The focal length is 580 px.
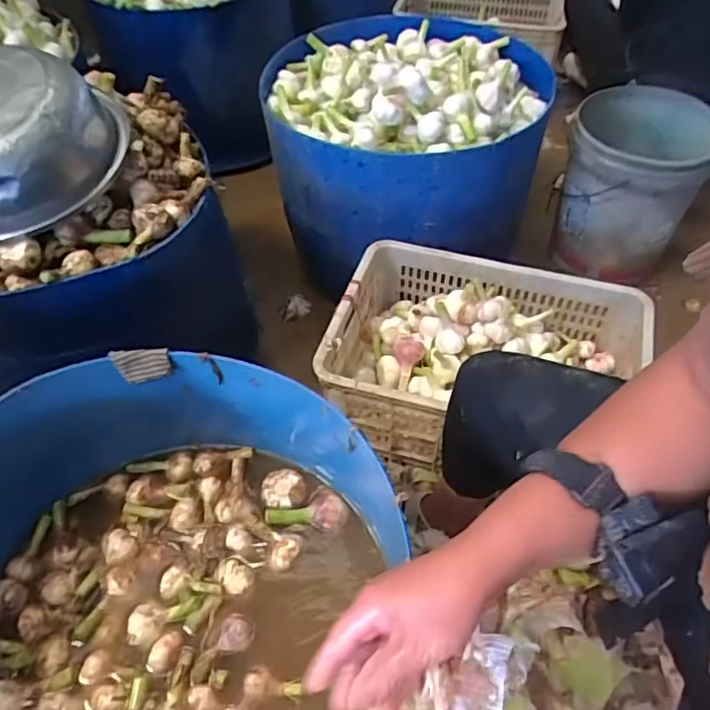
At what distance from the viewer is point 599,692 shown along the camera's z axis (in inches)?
23.68

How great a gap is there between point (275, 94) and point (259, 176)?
1.734 ft

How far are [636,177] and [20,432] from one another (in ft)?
3.952

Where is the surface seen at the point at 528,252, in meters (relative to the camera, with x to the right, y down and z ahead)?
(0.499, -0.296, 1.649)

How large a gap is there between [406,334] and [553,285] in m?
0.292

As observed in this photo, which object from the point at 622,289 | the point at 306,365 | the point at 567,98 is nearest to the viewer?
the point at 622,289

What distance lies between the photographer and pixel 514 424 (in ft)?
2.161

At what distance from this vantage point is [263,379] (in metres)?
0.780

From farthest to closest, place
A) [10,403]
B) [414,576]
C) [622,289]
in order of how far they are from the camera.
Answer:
1. [622,289]
2. [10,403]
3. [414,576]

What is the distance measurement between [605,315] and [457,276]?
29.3cm

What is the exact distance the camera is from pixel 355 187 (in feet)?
3.655

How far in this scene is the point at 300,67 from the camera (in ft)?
4.319

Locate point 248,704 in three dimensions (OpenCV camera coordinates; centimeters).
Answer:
(-13.1, 43.2, 71.1)

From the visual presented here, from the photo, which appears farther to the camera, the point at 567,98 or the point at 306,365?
the point at 567,98

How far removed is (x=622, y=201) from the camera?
4.053ft

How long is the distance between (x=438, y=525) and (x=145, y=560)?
0.468m

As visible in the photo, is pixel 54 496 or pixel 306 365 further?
pixel 306 365

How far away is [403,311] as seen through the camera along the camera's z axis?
122.4 centimetres

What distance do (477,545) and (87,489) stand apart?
749 millimetres

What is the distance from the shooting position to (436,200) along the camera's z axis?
112.0 cm

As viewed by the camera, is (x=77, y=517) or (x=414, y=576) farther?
(x=77, y=517)

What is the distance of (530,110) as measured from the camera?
1.193 m

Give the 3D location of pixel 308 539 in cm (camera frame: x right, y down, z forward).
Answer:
(-6.7, 26.8, 83.9)
